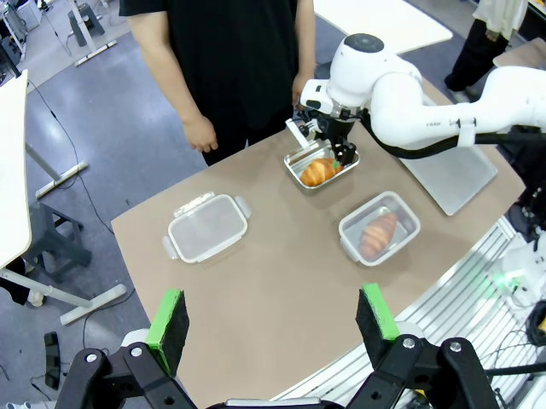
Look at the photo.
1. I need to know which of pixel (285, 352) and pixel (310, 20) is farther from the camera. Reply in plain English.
Depth comparison of pixel (285, 352) and pixel (310, 20): the farther is pixel (310, 20).
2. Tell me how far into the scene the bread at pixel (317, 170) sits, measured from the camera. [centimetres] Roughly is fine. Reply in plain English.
The bread at pixel (317, 170) has a depth from the camera of 79 cm.
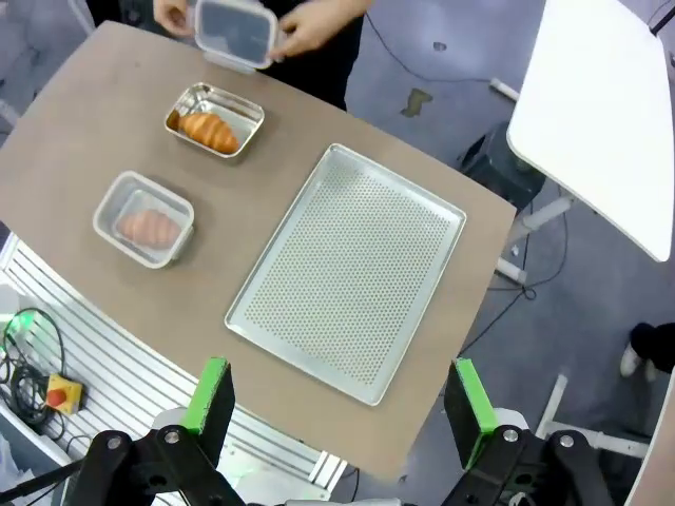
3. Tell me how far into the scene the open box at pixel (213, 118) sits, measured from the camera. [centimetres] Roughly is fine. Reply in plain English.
The open box at pixel (213, 118) has a depth from the camera of 69 cm.
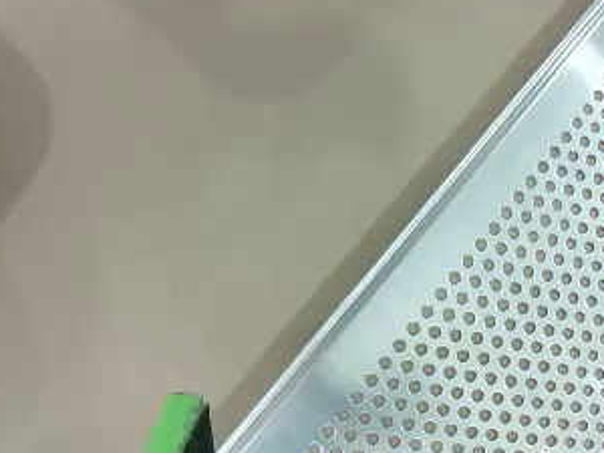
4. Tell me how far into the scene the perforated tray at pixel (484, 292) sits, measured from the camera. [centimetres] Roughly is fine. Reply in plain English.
The perforated tray at pixel (484, 292) has a depth from the camera of 26 cm.
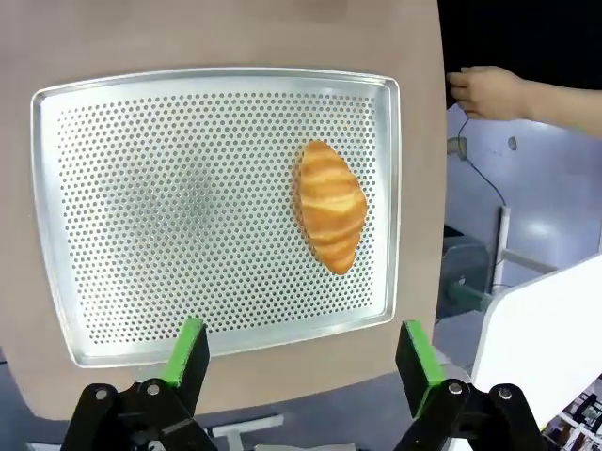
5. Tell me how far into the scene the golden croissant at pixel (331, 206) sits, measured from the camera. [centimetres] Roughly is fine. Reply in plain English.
The golden croissant at pixel (331, 206) has a depth from the camera of 33 cm.
